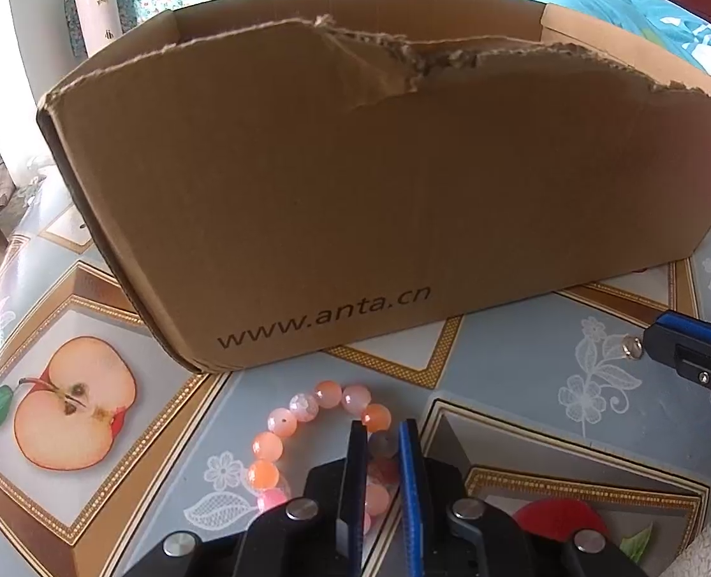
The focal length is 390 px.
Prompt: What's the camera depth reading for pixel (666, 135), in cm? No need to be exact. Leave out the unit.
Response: 10

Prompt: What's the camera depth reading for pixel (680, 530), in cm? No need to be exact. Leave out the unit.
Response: 9

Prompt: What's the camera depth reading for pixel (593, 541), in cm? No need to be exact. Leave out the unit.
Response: 6

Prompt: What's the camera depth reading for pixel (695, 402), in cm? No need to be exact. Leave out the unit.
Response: 12

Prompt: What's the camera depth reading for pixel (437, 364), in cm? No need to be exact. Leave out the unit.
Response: 14

